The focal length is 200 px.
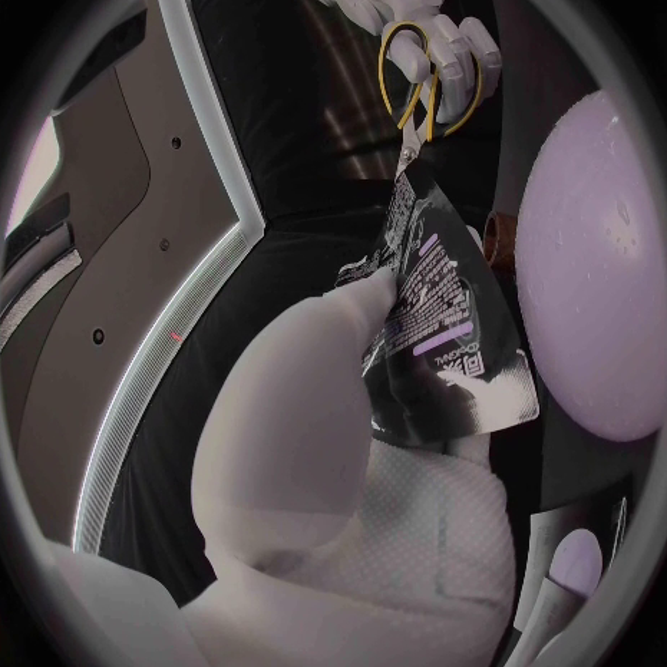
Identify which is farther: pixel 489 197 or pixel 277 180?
pixel 277 180

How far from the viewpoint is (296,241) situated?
4.352ft

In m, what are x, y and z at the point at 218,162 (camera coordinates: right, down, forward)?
(-0.833, -0.991, 1.064)

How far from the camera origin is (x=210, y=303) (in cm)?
130.0

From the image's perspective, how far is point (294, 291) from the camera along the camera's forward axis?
103.7 cm

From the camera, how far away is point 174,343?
111.6cm

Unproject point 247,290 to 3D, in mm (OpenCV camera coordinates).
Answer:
(-580, -233, 1226)

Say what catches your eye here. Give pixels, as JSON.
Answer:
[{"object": "packet", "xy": [448, 337]}, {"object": "scissors", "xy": [420, 92]}]

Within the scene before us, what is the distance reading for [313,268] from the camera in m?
1.091

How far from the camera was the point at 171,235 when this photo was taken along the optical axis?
0.961 metres

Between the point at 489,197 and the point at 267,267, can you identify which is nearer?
the point at 489,197

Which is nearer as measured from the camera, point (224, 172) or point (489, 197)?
point (489, 197)

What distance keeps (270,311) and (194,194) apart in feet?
2.966

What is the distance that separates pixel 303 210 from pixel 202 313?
979 mm

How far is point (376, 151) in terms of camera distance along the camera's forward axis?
892mm

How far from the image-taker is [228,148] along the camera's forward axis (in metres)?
1.078

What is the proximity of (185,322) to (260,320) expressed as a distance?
0.681m

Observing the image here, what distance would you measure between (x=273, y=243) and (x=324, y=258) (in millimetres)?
592
